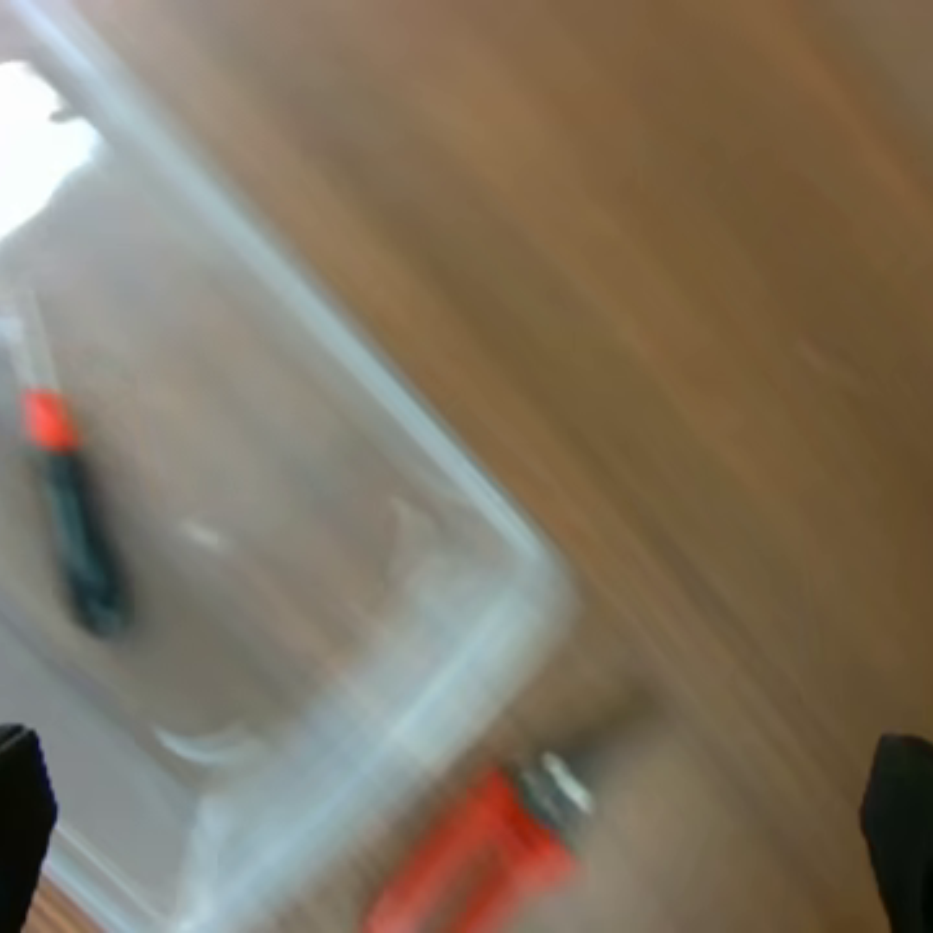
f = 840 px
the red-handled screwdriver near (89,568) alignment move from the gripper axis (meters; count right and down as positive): [-0.156, 0.114]
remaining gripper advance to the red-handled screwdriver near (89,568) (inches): 8.9
